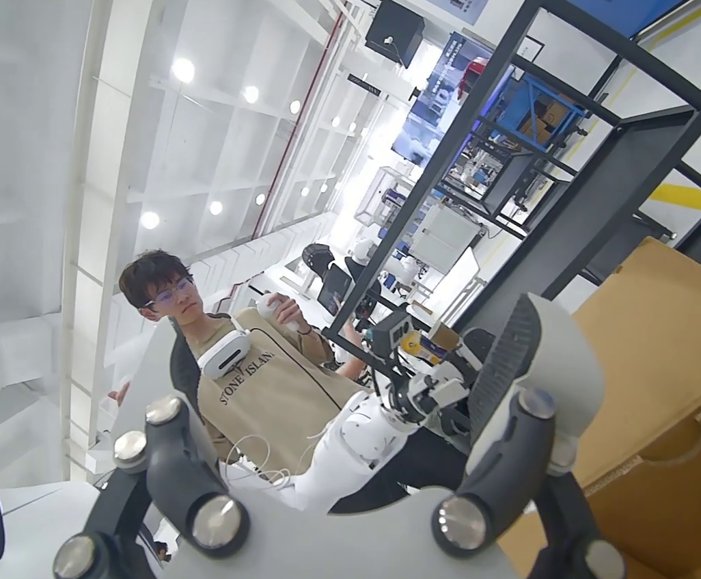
The box at column 686, row 360 appears at a camera distance of 224 mm.
From where the picture was taken, the spot at pixel column 637, row 448 is about 243 mm away.
The distance between the lens and the spot at pixel column 564, row 564 is 63 mm.
The depth at the spot at pixel column 596, row 170 is 769 mm.
A straight line from the box at column 686, row 360 to the spot at pixel column 247, row 316 would be 996 mm long.
Out of the spot at pixel column 528, row 365 and the spot at pixel column 525, row 255, the one further from the camera is the spot at pixel column 525, row 255.
Measured from the camera, the spot at pixel column 647, row 411 is 240 mm away.
The spot at pixel column 647, row 411 and the spot at pixel column 564, row 564 sit about 260 mm from each other.
